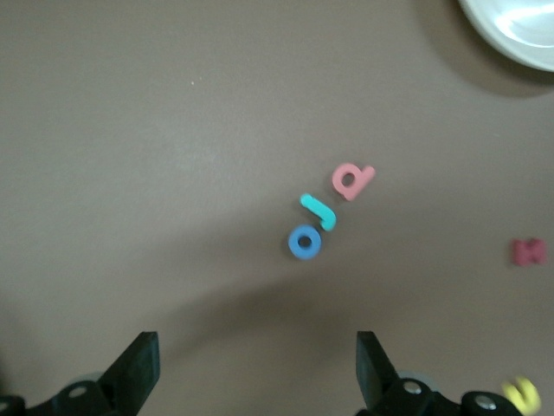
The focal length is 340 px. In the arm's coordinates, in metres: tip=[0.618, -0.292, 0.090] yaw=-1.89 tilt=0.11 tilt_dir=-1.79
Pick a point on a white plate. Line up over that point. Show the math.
White plate: pixel (518, 26)
Spot straight below the gripper: (253, 282)
Error right in the image ≈ 0.223 m
Error up in the image ≈ 0.202 m
Image right, in the arm's axes = (cos(yaw), sin(yaw)) = (cos(-1.89), sin(-1.89)) = (-0.314, -0.949)
Image up, in the arm's axes = (-sin(yaw), cos(yaw)) = (0.949, -0.314)
Move = error right × image right + error up × image up = 0.223 × (-0.314, -0.949) + 0.202 × (0.949, -0.314) = (0.122, -0.275) m
New position = tip + move = (0.618, -0.292) + (0.122, -0.275) = (0.740, -0.567) m
Length of the move = √(0.122² + (-0.275)²) = 0.301 m
Lined up before the move (within 0.02 m)? 0.301 ≥ 0.02, so no
